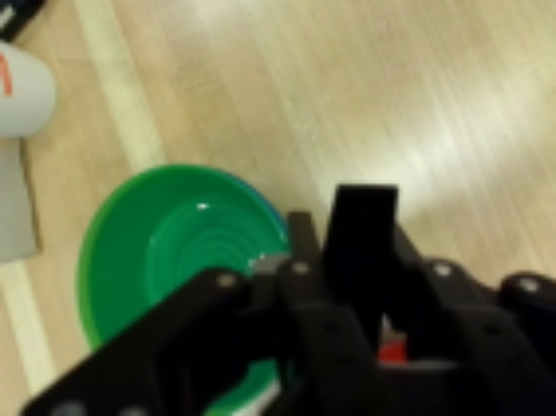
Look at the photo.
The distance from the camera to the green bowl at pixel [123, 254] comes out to 10.8 inches.
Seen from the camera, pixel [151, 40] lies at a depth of 12.3 inches.
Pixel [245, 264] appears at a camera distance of 10.9 inches.
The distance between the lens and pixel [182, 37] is 12.0 inches.
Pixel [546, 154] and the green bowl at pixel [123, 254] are 8.6 inches apart.
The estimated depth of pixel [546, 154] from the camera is 9.3 inches.
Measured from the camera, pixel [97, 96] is 12.9 inches away.
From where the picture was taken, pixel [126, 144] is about 12.6 inches away.
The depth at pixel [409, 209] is 10.2 inches.
